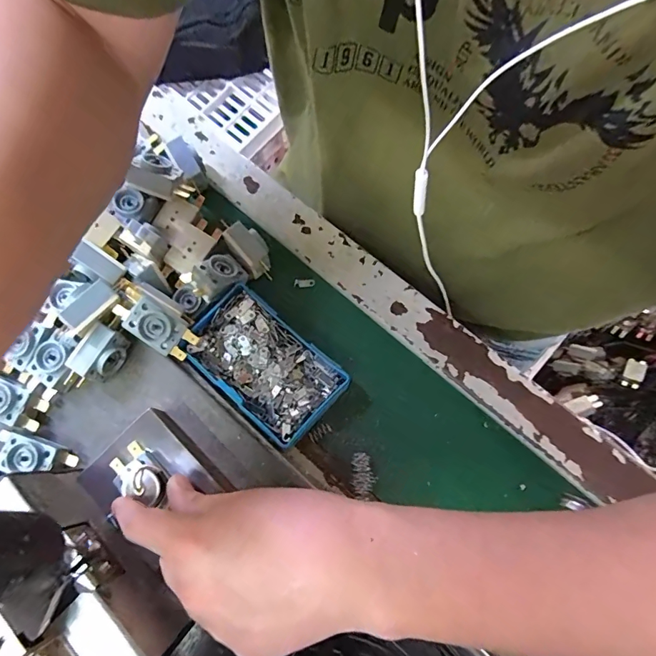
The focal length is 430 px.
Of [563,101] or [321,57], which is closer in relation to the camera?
[563,101]

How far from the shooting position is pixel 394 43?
254 millimetres

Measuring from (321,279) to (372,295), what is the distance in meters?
0.04

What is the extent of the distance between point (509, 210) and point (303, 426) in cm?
19.2

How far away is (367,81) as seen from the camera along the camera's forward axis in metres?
0.28

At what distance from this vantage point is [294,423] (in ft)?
0.99

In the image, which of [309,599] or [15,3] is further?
[15,3]

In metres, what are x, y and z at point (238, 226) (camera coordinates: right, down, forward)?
(-0.072, -0.078, 0.344)

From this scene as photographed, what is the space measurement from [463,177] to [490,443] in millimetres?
182

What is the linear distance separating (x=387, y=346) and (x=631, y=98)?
0.19 meters

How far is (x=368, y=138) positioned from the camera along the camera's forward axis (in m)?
0.30

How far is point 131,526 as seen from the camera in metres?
0.20

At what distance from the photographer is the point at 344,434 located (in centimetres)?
31.6

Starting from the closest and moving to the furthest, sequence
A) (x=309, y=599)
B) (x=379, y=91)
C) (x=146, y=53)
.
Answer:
1. (x=309, y=599)
2. (x=146, y=53)
3. (x=379, y=91)

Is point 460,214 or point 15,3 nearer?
point 15,3

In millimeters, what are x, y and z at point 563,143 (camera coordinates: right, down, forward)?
(109, -84, 224)

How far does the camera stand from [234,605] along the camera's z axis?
0.564 ft

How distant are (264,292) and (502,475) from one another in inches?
8.92

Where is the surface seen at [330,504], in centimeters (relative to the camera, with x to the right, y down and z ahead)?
(0.1, 8.2, 18.7)

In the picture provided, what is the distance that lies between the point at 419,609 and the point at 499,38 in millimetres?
248

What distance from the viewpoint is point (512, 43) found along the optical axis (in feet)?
0.69

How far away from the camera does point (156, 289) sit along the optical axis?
321 millimetres

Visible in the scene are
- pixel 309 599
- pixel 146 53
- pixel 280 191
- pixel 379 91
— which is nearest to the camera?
pixel 309 599
